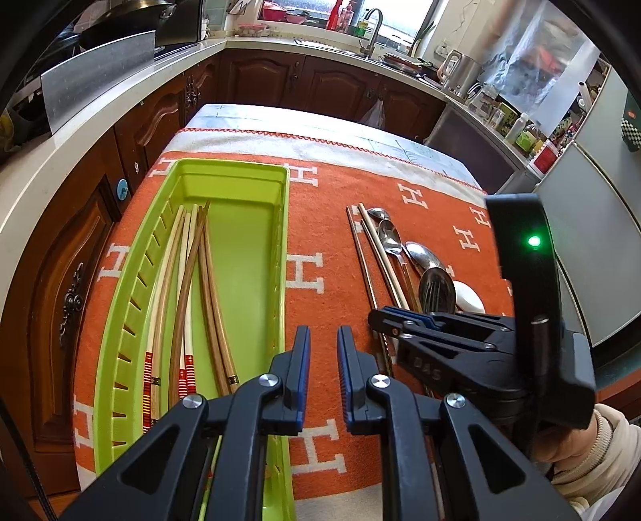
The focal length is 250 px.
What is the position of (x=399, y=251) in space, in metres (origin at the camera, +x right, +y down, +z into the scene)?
(0.091, -0.024, 0.267)

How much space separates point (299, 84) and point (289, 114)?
66.9 centimetres

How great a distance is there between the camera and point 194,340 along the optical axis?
16.2cm

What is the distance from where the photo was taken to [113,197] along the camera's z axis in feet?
0.92

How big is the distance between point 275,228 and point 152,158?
0.41 meters

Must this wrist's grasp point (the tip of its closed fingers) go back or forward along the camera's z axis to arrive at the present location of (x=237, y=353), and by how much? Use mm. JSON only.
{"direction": "forward", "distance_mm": 38}

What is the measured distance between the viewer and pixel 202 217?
21.9 centimetres

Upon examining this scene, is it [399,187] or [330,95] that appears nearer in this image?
[399,187]

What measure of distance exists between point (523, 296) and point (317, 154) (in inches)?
13.19

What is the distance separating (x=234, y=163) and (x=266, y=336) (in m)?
0.17

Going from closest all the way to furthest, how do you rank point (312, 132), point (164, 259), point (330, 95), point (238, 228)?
point (164, 259) → point (238, 228) → point (312, 132) → point (330, 95)

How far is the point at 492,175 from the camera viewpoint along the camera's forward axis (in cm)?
73.7

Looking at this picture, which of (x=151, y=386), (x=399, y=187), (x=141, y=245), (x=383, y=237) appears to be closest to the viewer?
(x=151, y=386)

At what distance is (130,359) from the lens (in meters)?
0.13

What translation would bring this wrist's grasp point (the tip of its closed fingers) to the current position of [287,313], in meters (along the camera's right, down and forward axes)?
(-0.025, -0.002, 0.068)

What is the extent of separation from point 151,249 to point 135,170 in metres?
0.32

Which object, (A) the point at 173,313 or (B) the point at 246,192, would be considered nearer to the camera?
(A) the point at 173,313

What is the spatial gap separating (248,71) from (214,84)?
0.518 ft

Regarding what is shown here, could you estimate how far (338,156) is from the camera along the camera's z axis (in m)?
0.35

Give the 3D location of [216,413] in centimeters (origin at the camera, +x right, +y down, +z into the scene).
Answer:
(-3.3, 4.6, 6.6)

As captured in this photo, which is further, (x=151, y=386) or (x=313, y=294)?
(x=313, y=294)

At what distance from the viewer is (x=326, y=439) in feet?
0.49

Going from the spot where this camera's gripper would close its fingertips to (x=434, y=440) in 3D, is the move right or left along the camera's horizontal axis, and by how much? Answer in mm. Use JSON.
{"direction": "right", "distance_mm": 39}

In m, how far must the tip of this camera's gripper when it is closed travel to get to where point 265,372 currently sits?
0.07

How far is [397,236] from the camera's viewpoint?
27.4 centimetres

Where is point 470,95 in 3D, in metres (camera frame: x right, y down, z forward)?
(0.796, -0.928, 0.858)

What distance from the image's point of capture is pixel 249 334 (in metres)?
0.18
